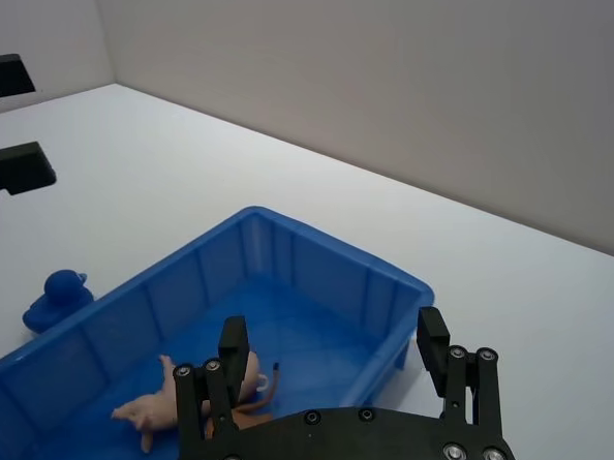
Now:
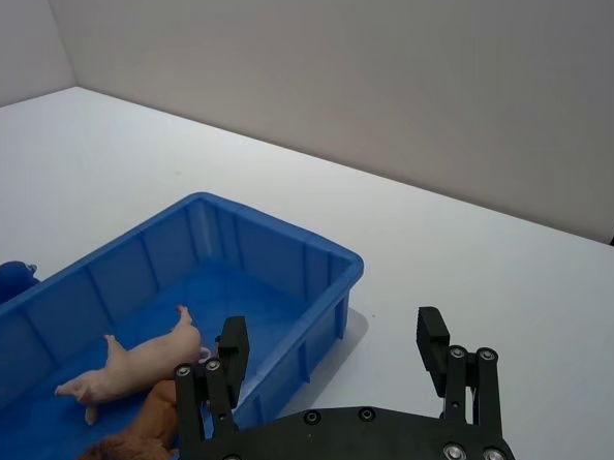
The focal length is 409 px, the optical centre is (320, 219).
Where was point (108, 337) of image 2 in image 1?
[163, 358]
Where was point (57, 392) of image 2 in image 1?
[113, 416]
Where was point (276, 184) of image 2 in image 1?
[322, 196]
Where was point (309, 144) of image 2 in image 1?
[355, 154]
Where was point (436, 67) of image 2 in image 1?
[502, 83]
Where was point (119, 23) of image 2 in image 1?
[165, 23]
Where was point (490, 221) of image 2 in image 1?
[549, 247]
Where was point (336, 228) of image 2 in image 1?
[388, 247]
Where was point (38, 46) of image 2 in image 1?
[83, 43]
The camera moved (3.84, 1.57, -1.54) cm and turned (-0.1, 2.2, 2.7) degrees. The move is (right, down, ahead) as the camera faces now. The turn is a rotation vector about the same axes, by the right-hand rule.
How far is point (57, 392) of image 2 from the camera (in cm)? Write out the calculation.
In image 1: (113, 416)
Lens distortion: small
Corrected for the turn = (113, 416) rotated by (0.1, -2.2, -2.7) degrees = (103, 429)
Parallax in x = 103 - 57 = 46 px
Pixels from centre = 103 - 320 = -217 px
Depth = (focal length * move right - pixels from centre * move ahead) / parallax = (409 * 3.84 - (-217) * (-1.54)) / 46 = (1570.56 - 334.18) / 46 = 1236.38 / 46 = 26.9 cm
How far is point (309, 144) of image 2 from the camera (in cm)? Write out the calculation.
In image 1: (355, 154)
Lens distortion: small
Corrected for the turn = (355, 154) rotated by (0.1, -2.2, -2.7) degrees = (336, 152)
Parallax in x = 336 - 309 = 27 px
Pixels from centre = 336 - 320 = 16 px
Depth = (focal length * move right - pixels from centre * move ahead) / parallax = (409 * 3.84 - 16 * (-1.54)) / 27 = (1570.56 - (-24.64)) / 27 = 1595.2 / 27 = 59.1 cm
